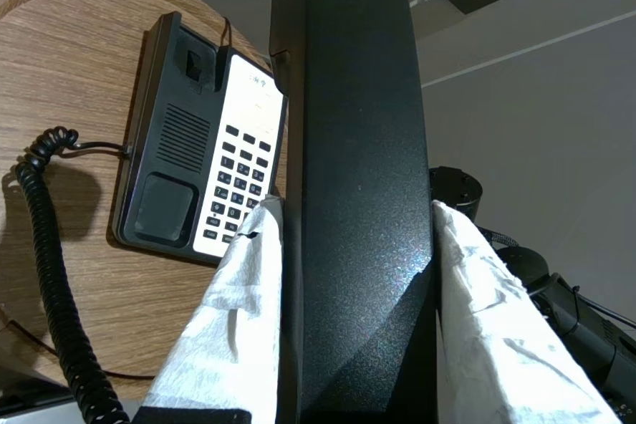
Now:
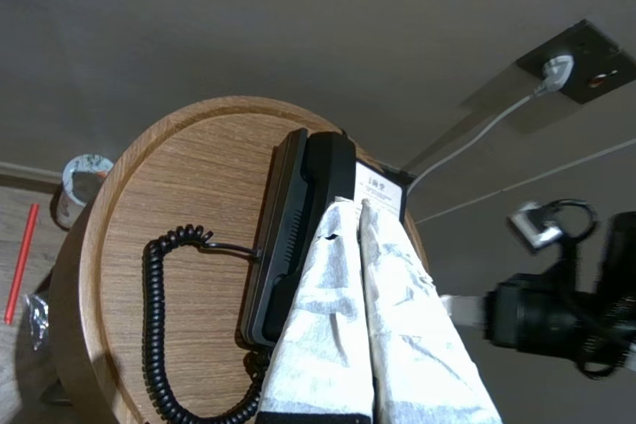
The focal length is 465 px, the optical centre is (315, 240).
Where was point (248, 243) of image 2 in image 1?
[119, 137]
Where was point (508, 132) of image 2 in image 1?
hidden
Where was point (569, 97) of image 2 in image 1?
[454, 5]
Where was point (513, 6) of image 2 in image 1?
out of view
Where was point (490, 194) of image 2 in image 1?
hidden
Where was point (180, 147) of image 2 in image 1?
[31, 20]
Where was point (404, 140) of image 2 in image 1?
hidden
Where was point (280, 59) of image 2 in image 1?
out of view
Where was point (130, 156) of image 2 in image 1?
out of view
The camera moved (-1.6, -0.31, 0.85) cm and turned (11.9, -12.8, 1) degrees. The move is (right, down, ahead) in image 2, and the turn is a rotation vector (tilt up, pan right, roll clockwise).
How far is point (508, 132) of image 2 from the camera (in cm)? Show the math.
Match in image 1: hidden, so can't triangulate
Depth ≈ 79.6 cm
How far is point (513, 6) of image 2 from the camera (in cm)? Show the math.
Match in image 1: out of view, so can't triangulate
Depth ≈ 51.4 cm
